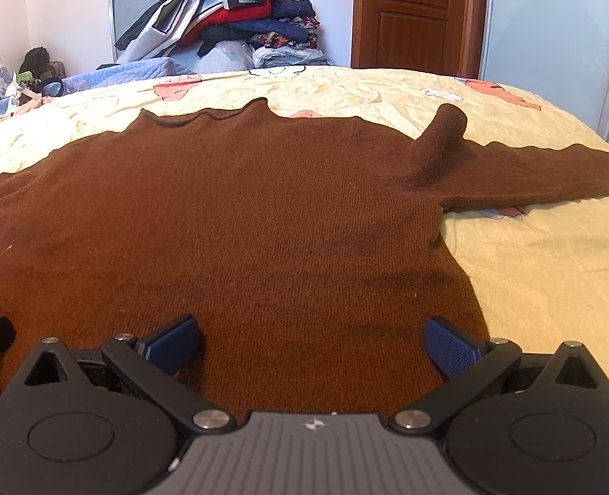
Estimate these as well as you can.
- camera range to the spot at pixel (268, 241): 18.0 centimetres
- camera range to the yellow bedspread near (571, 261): 16.9 centimetres
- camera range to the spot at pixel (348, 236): 18.1 centimetres
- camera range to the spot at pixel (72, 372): 6.5 centimetres
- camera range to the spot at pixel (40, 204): 21.4 centimetres
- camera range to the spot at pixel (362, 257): 16.9 centimetres
